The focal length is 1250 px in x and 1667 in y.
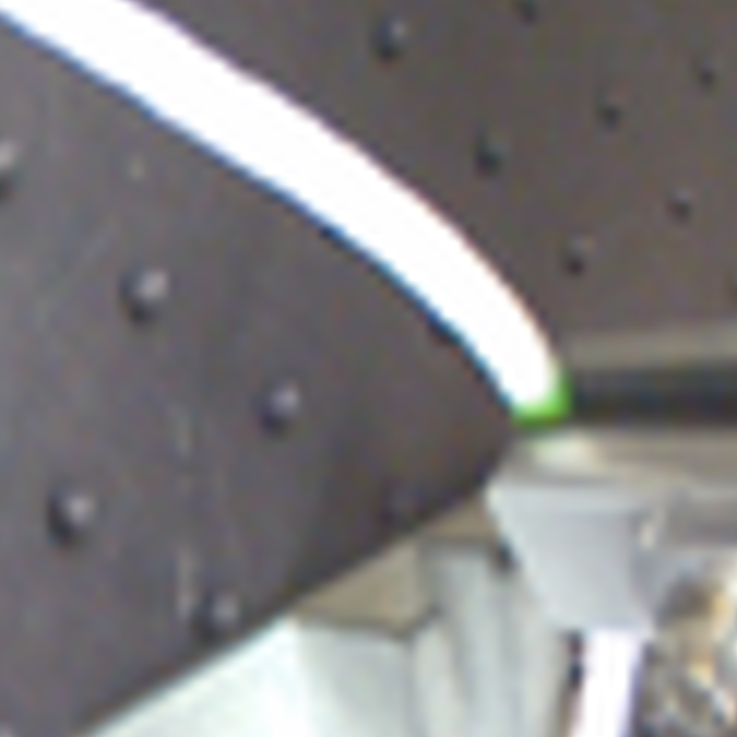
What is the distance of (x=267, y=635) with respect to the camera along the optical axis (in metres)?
0.17

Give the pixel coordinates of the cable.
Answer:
(136, 65)

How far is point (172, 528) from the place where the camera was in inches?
6.52

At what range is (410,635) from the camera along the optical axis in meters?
0.16

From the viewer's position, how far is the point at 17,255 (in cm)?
15.2

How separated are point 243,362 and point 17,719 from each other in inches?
1.95

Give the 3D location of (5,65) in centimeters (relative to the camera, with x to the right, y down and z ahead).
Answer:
(-4.6, -2.9, 15.2)

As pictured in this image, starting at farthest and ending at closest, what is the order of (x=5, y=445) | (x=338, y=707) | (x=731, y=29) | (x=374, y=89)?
(x=731, y=29)
(x=374, y=89)
(x=338, y=707)
(x=5, y=445)

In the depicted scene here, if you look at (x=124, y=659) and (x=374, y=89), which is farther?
(x=374, y=89)

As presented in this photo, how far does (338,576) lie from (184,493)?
28 millimetres

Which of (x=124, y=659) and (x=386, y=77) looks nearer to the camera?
(x=124, y=659)

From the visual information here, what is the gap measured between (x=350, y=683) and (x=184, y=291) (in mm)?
46

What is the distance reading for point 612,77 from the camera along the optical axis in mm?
232

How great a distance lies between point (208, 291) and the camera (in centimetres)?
17.1

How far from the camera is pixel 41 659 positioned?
152 mm

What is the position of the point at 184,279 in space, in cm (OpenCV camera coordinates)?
(-2.5, -0.9, 16.8)

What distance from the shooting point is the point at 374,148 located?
0.19 metres
